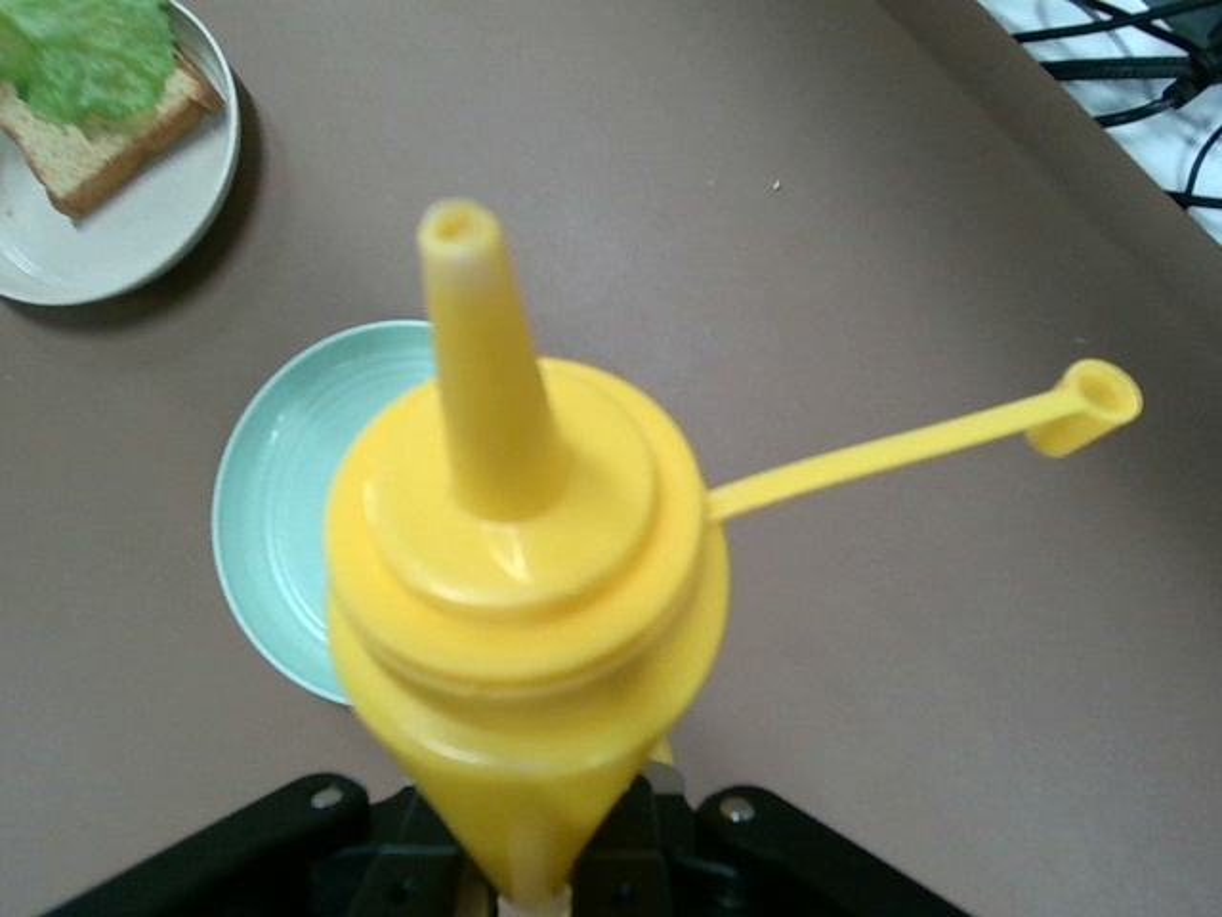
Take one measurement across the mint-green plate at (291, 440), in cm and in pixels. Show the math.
True size ~ 17.3 cm
Edges: (264, 656), (349, 329)
Size in pixels = sqrt((349 - 264)**2 + (656 - 329)**2) = 338 px
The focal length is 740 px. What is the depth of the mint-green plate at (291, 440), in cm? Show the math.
Distance from the camera = focal length * true size / size in pixels = 740 * 17.3 / 338 = 37.9 cm
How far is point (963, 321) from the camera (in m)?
0.383
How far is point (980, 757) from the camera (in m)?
0.355
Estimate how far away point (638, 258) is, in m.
0.406
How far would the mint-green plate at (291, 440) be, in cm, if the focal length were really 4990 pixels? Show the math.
Distance from the camera = focal length * true size / size in pixels = 4990 * 17.3 / 338 = 255.4 cm
